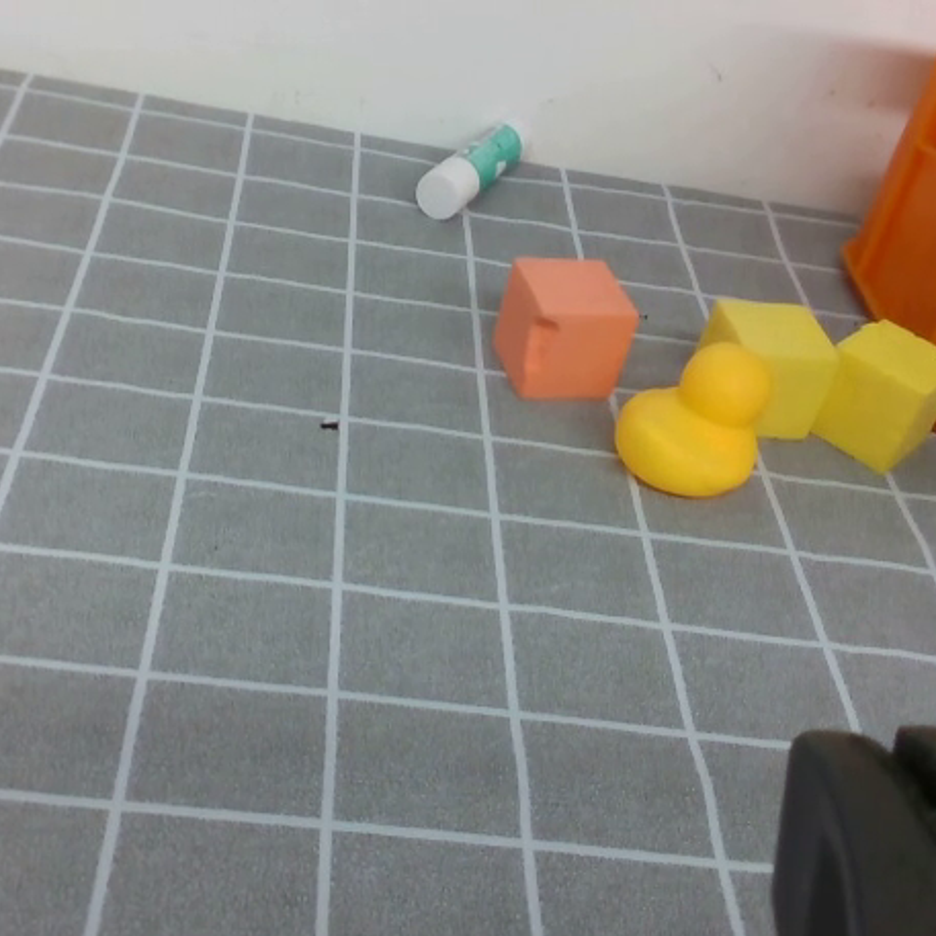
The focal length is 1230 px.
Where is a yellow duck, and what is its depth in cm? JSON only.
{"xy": [685, 439], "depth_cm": 42.0}
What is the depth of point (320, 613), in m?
0.355
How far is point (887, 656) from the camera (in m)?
0.386
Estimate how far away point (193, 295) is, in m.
0.465
